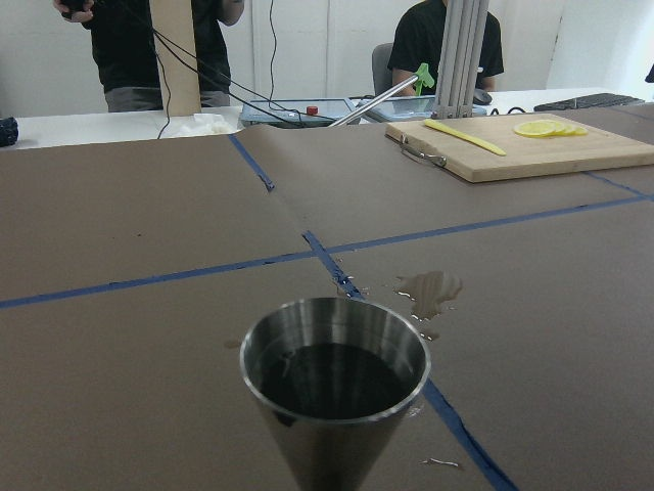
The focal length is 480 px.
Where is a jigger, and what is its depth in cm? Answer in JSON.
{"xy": [334, 368], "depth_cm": 15.5}
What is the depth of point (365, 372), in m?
0.154
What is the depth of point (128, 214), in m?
0.469
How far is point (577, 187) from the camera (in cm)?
56.6
